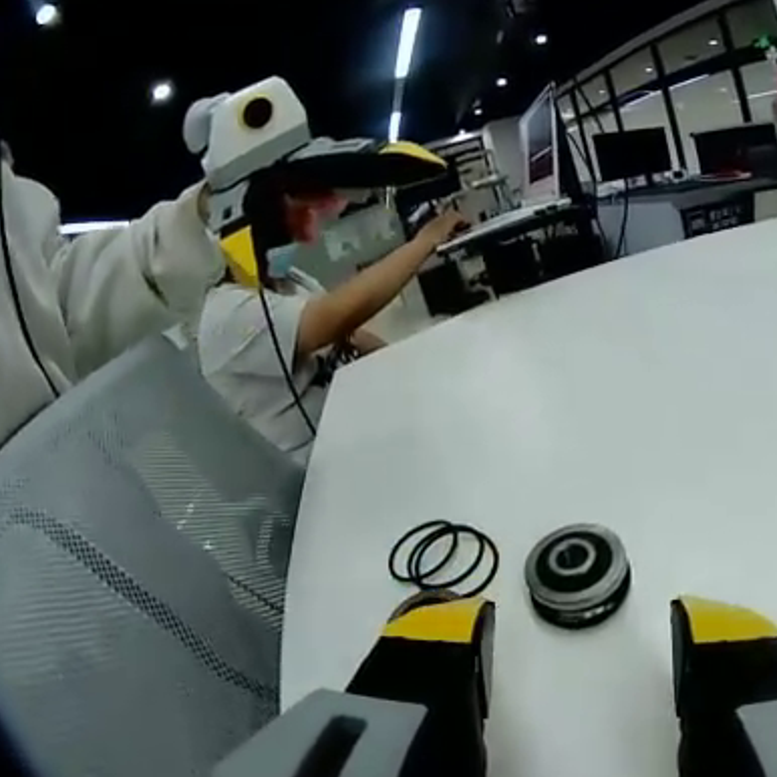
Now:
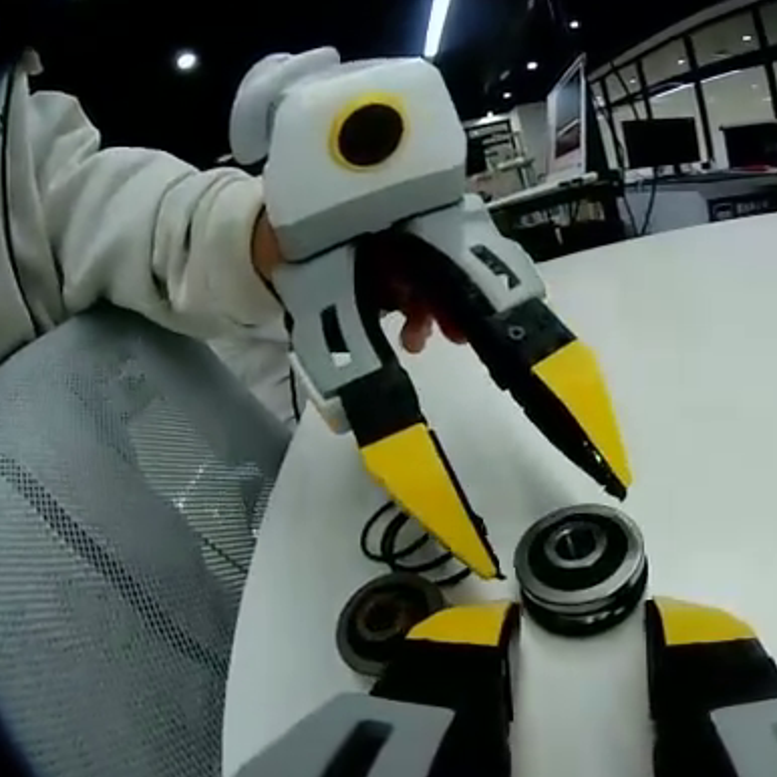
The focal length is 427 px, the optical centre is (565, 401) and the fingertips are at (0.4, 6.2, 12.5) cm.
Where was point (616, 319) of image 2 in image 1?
[597, 341]
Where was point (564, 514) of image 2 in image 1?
[563, 532]
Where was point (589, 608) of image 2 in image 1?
[586, 605]
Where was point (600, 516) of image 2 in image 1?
[590, 533]
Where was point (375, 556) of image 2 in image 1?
[403, 578]
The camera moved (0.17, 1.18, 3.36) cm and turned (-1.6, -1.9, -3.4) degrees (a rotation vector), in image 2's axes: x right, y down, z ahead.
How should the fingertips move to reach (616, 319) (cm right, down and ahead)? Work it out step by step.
In image 1: (597, 341)
Lens distortion: too large to triangulate
Depth ≈ 34.2 cm
Right of the camera ≈ 4.2 cm
Down from the camera ≈ -6.7 cm
Offset = (right, down, depth) - fingertips = (4.2, -6.7, 34.2) - (0.4, 6.2, 12.5) = (3.8, -12.9, 21.7) cm
Between the fingers? no
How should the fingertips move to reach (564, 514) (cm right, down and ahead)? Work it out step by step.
In image 1: (563, 532)
Lens distortion: small
Corrected for the turn = (563, 532) rotated by (1.6, 1.9, 3.4) degrees = (570, 519)
Shift in x = 570 - 564 = 6 px, too small to triangulate
Depth ≈ 13.8 cm
Right of the camera = (x - centre x) × depth / focal length = (564 - 565) × 13.8 / 427 = 0.0 cm
Down from the camera = (y - centre y) × depth / focal length = (514 - 401) × 13.8 / 427 = 3.7 cm
Offset = (right, down, depth) - fingertips = (0.0, 3.7, 13.8) - (0.4, 6.2, 12.5) = (-0.4, -2.5, 1.3) cm
Between the fingers? no
